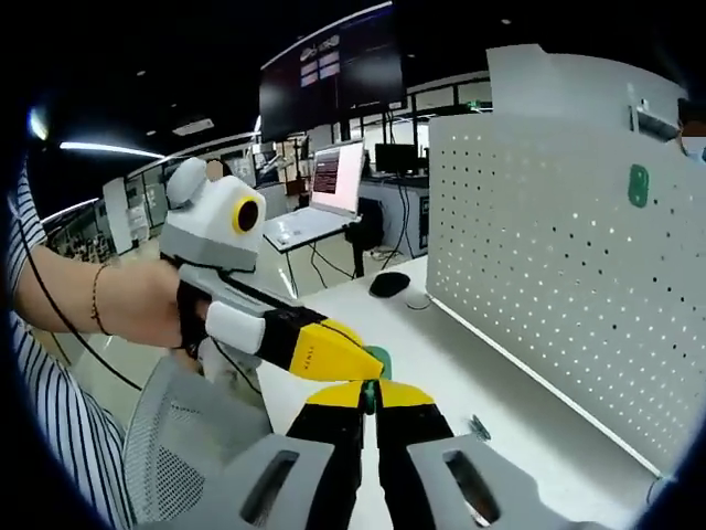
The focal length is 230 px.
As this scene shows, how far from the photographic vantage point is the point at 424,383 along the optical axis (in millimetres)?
315

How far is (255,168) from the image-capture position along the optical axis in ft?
14.06

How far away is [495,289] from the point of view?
331 mm

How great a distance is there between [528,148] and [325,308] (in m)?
0.48

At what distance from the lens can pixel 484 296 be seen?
355 mm

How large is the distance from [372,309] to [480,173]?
1.108 ft

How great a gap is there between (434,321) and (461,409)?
196 mm

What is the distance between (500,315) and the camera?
0.33m

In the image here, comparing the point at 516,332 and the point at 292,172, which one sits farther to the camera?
the point at 292,172

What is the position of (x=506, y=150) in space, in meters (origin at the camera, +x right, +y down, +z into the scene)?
(0.186, -0.161, 0.239)

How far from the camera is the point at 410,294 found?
0.53 meters

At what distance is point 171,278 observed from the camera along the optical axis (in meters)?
0.11

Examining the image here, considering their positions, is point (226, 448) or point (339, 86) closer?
point (226, 448)

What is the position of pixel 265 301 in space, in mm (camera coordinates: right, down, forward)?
(-70, 21, 149)

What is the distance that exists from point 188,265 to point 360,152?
2.003ft

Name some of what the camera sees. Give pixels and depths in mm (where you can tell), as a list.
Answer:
- black mouse [388,284]: 548 mm
- laptop [325,182]: 786 mm
- grey mesh chair [177,442]
- white perforated mounting board [552,243]: 223 mm

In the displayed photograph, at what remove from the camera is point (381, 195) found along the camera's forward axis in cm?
255.4

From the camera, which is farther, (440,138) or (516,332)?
(440,138)
